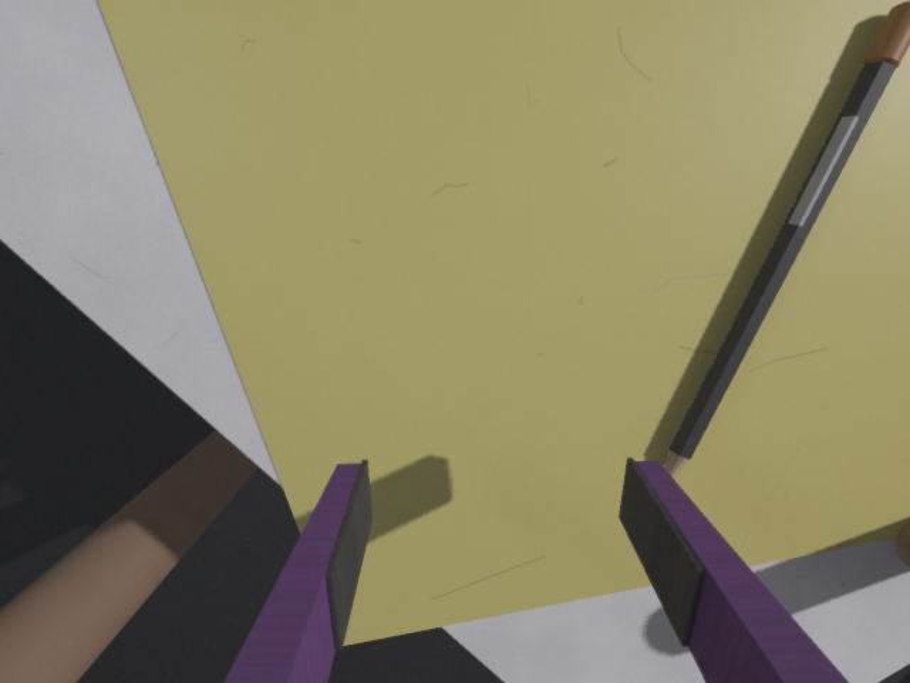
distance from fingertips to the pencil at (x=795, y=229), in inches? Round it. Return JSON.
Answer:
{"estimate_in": 4}
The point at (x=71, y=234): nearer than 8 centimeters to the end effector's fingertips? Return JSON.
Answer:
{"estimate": false}
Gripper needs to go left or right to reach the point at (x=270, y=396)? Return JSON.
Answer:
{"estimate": "left"}
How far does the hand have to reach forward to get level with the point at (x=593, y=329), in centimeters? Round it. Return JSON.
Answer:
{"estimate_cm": 4}
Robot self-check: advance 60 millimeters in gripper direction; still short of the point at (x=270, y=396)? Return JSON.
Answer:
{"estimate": false}
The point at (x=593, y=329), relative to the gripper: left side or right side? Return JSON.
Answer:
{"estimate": "right"}
